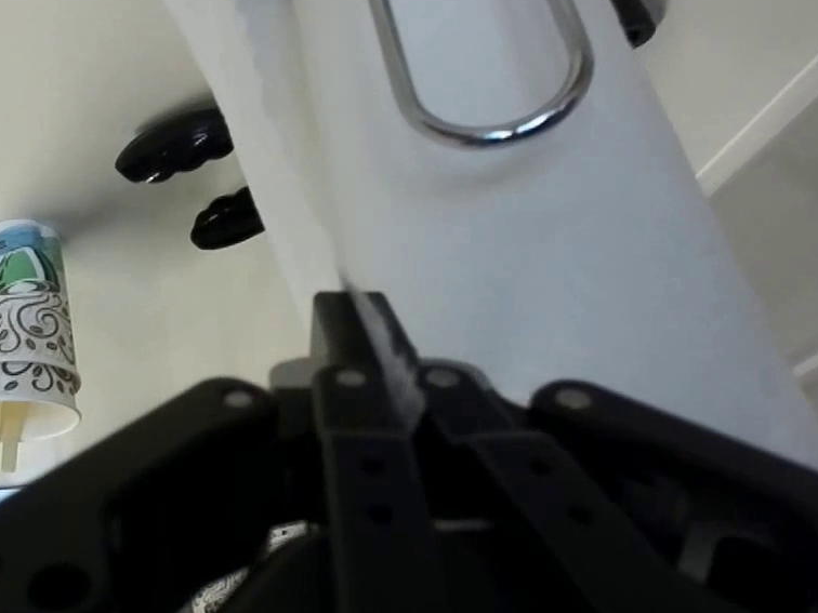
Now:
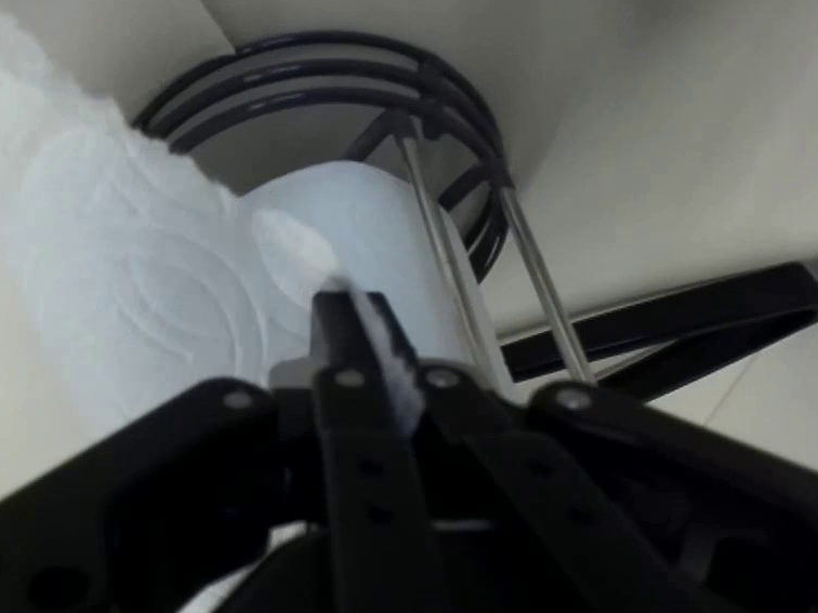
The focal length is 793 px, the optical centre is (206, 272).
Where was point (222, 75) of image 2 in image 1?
out of view
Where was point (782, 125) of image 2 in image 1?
out of view
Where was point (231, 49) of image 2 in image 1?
out of view
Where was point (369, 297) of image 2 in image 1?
on the gripper
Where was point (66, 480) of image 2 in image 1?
on the gripper
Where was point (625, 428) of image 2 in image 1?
on the gripper
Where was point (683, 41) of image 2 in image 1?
out of view
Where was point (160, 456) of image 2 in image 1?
on the gripper
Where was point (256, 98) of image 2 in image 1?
out of view
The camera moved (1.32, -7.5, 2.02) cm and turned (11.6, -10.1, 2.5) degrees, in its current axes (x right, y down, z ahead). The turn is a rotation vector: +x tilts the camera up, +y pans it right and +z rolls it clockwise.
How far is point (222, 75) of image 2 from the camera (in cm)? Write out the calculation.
Match in image 1: out of view, so can't triangulate
Depth by eye ≈ 28.6 cm
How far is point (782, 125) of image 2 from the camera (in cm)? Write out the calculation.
Match in image 1: out of view, so can't triangulate
Depth by eye ≈ 32.3 cm
